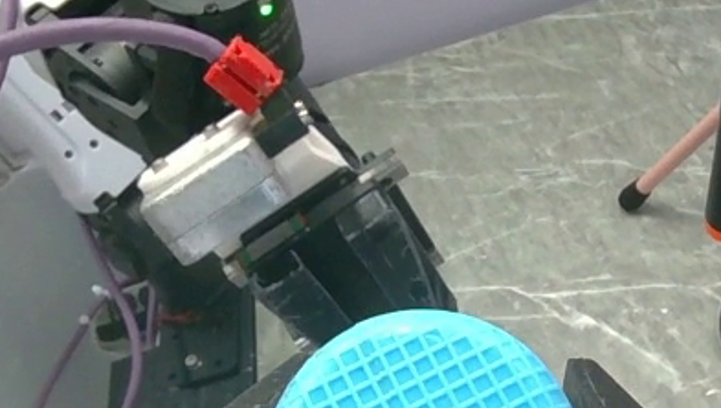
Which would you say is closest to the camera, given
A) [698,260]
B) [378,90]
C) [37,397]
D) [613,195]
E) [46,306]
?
[698,260]

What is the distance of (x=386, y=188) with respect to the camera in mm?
310

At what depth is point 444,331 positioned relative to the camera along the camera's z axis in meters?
0.107

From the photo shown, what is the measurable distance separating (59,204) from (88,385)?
0.838 ft

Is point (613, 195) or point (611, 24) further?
point (611, 24)

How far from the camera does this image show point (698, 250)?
1.948ft

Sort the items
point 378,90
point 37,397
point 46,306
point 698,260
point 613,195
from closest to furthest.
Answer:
point 698,260 → point 613,195 → point 37,397 → point 46,306 → point 378,90

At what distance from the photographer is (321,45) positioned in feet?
2.987

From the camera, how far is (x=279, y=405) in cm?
10.9

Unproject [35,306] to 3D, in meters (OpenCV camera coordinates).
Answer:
(-0.301, 0.098, 0.790)

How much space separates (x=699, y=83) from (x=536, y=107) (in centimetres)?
15.4

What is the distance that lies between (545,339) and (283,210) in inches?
13.56

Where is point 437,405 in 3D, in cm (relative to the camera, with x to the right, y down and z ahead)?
(1.0, 2.6, 10.1)

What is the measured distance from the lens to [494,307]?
621 millimetres

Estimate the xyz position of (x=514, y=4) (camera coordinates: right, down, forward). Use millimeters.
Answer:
(174, -221, 894)

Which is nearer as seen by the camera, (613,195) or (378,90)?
(613,195)

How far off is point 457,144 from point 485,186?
0.067 m

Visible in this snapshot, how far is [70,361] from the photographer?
72.6 cm

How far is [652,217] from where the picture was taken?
629 millimetres

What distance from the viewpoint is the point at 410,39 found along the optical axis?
36.08 inches

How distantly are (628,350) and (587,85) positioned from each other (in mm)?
303

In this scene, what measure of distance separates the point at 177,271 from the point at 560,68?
0.414 m

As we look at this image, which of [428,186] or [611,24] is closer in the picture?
[428,186]
